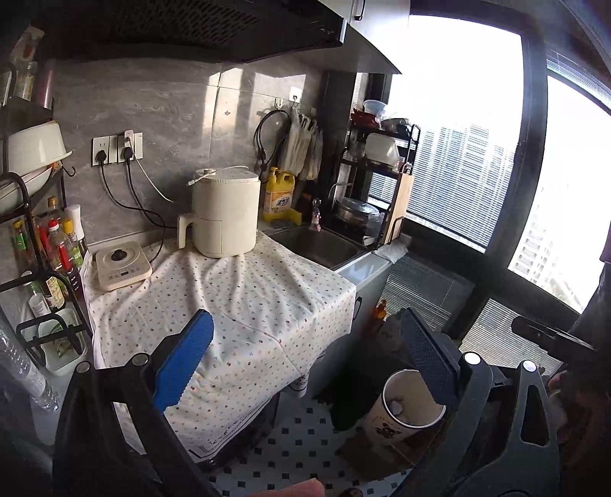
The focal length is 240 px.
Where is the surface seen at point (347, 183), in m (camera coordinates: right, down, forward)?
(0.218, -0.318, 1.174)

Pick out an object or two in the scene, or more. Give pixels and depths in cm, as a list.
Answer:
- dotted tablecloth [237,302]: 56.0 cm

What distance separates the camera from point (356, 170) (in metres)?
1.164

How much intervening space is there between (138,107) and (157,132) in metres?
0.119

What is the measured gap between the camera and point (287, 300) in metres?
0.603

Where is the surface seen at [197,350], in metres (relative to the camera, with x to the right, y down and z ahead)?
(-0.050, 0.049, 0.093)

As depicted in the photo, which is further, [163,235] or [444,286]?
[444,286]

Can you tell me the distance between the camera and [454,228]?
0.964 m

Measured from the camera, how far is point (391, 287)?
1.220 m

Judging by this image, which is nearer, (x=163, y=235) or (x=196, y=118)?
(x=196, y=118)

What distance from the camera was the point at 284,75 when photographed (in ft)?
2.735

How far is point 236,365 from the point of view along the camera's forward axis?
1.316 feet

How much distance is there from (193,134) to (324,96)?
71.9 centimetres

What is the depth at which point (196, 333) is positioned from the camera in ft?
0.307

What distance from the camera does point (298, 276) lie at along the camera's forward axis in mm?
685

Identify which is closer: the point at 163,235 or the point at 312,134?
the point at 163,235

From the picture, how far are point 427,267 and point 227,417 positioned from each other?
106.3 cm

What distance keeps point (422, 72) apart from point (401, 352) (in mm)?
1499
